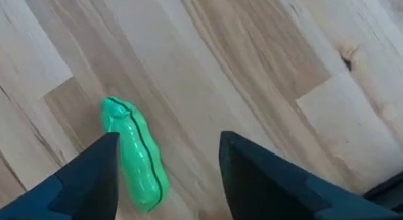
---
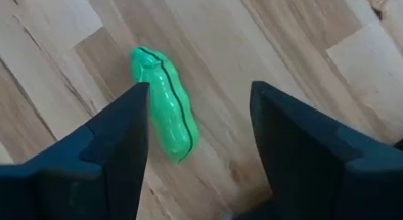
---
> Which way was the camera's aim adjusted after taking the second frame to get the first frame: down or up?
Up
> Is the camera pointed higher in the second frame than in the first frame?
No
